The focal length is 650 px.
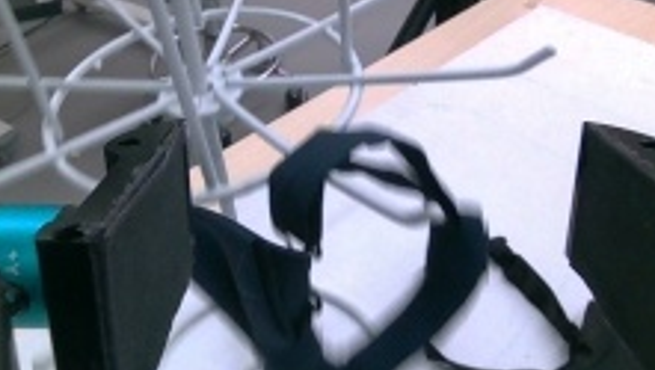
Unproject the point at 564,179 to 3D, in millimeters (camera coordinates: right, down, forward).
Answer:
(168, -5, 458)

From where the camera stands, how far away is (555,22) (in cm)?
61.5

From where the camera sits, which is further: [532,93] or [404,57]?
[404,57]

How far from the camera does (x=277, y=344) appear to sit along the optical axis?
0.659ft

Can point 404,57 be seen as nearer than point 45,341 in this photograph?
No

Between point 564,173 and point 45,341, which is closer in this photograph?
point 45,341

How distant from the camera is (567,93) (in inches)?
20.99

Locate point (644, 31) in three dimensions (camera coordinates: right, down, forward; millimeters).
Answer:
(314, -153, 628)

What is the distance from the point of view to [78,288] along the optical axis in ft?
0.233

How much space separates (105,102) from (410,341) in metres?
1.652

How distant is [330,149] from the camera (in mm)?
176

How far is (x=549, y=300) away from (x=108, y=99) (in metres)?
1.562

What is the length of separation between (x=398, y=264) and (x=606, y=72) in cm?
28.3

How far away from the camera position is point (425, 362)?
14.20 inches

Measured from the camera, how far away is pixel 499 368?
0.356m

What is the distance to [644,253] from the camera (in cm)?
8.7

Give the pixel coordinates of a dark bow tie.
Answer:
(368,282)

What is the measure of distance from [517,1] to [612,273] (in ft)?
2.119
